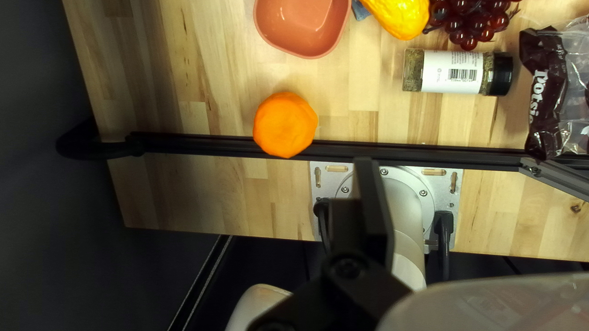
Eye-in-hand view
### Does the spice jar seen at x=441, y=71 measure more than 90 millimeters in width?
No

### Which side of the image should the spice jar move toward to become horizontally centred?
Left

